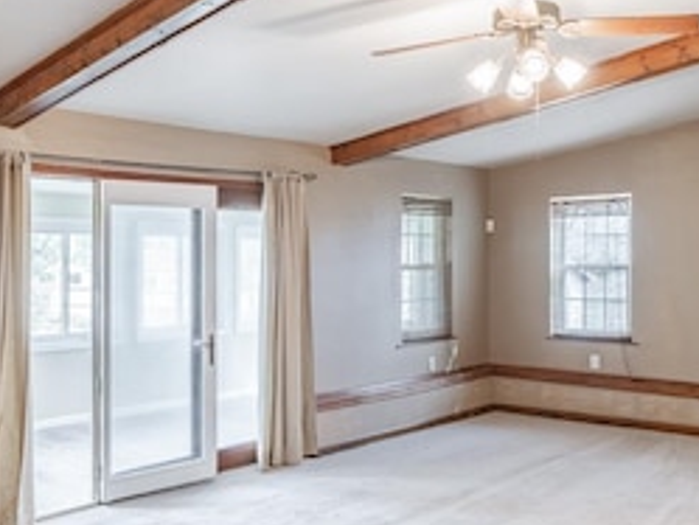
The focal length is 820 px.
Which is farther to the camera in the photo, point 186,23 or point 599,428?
point 599,428

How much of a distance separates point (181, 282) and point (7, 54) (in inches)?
81.7

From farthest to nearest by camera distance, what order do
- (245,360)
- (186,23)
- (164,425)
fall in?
(245,360)
(164,425)
(186,23)

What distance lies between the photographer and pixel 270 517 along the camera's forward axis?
4.94 metres

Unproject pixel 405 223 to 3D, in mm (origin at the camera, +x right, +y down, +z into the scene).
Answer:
(518, -354, 7628)

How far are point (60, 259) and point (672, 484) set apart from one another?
5760 mm

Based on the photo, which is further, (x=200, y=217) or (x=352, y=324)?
(x=352, y=324)

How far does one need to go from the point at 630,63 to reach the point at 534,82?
187cm

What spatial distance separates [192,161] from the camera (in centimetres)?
567

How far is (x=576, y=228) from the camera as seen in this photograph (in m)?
8.00

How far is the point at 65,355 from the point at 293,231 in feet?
9.39

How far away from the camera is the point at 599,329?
7861mm

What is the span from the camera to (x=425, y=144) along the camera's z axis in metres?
6.53

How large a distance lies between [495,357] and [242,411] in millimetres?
3145

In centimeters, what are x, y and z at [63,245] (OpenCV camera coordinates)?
(-278, -15, 793)

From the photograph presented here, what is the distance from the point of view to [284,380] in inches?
243

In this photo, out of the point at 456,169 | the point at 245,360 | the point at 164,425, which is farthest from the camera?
the point at 456,169

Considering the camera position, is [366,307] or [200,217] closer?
[200,217]

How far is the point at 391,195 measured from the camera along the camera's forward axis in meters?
7.37

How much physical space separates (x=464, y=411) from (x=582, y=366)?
1.22 metres

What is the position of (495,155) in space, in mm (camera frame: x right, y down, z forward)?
(1408, -1020, 7977)

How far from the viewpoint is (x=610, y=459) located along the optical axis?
638 cm

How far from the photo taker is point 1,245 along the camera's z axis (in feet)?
14.8
